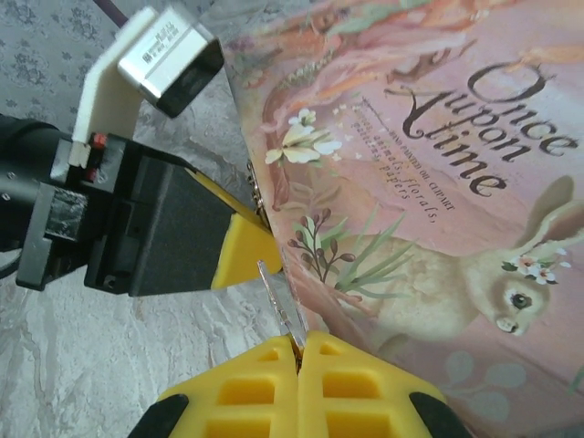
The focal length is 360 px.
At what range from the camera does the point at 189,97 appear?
18.5 centimetres

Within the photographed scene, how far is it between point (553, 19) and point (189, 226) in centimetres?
19.0

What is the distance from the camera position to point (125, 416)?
0.242 meters

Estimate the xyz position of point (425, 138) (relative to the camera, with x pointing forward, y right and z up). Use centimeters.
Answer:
(14.9, 5.5, 3.4)

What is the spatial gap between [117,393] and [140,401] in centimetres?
2.5

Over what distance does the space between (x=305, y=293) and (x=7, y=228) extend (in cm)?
13.7

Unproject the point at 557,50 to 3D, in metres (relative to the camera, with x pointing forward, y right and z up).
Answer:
(0.152, 0.114, 0.073)

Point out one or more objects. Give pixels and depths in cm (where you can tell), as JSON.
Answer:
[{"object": "pink box", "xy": [438, 182], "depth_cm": 13.4}, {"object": "key", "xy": [276, 296]}]

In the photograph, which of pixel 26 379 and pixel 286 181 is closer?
pixel 286 181

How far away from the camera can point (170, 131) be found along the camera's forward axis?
448 millimetres

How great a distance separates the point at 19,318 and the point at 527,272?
436mm

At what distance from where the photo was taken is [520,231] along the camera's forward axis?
0.114 meters

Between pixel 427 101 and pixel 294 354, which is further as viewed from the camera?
pixel 427 101

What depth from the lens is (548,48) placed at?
155 millimetres

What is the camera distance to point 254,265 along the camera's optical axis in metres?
0.165

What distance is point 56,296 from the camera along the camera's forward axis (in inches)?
13.85

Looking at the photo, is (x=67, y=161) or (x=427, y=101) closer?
(x=67, y=161)

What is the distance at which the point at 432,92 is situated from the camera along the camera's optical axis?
0.161 metres
